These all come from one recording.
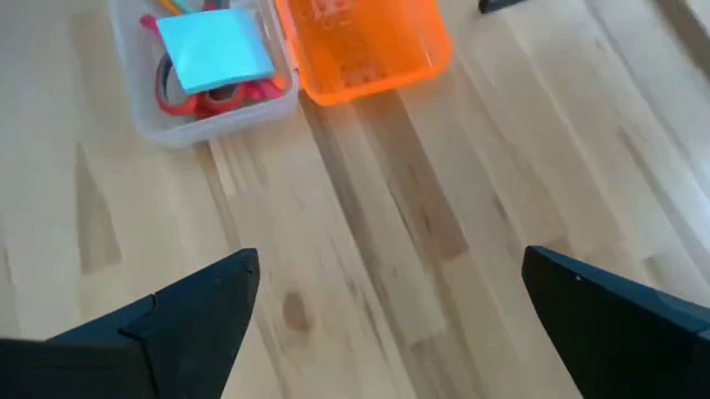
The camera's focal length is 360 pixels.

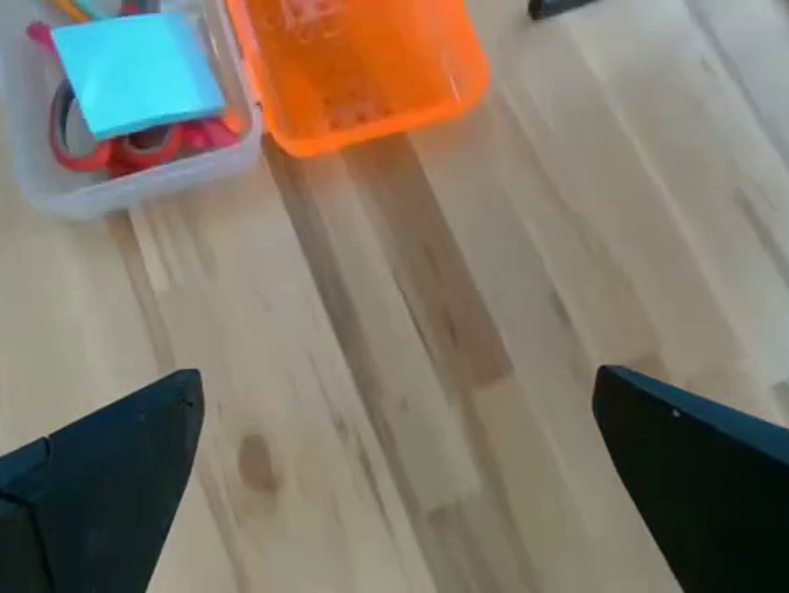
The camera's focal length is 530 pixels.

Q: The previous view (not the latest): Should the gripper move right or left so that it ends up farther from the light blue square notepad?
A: right
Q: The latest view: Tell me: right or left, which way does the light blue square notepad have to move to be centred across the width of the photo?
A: right
